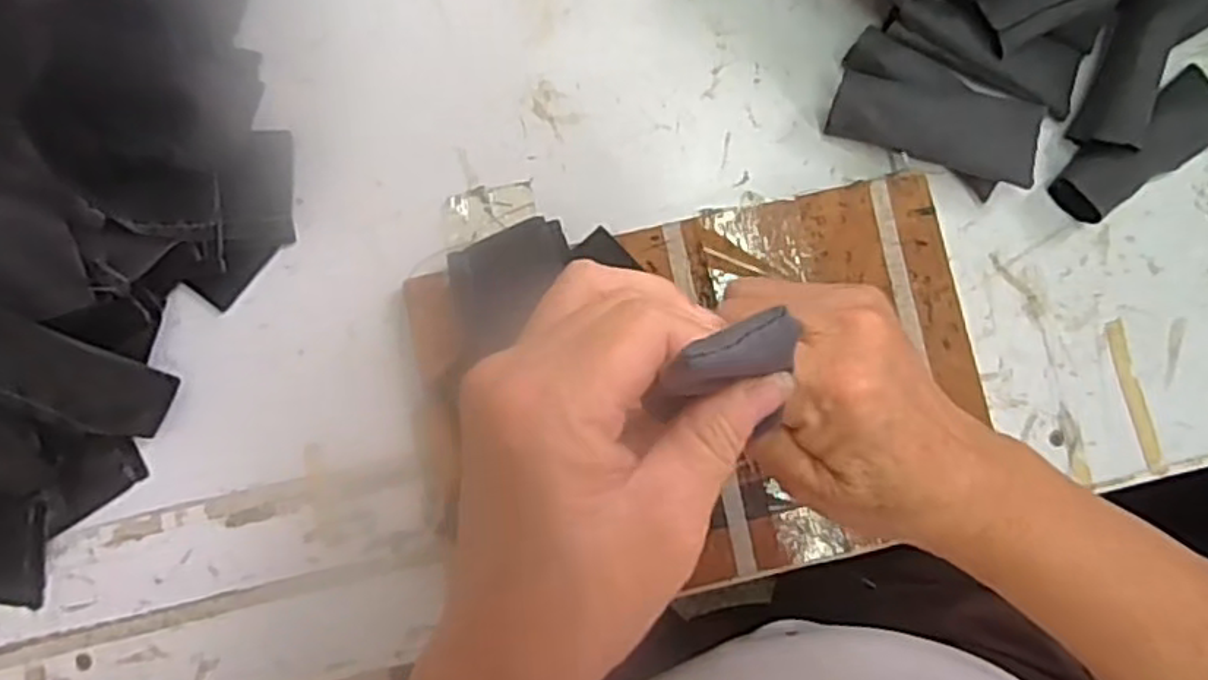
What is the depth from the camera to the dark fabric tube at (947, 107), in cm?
43.5
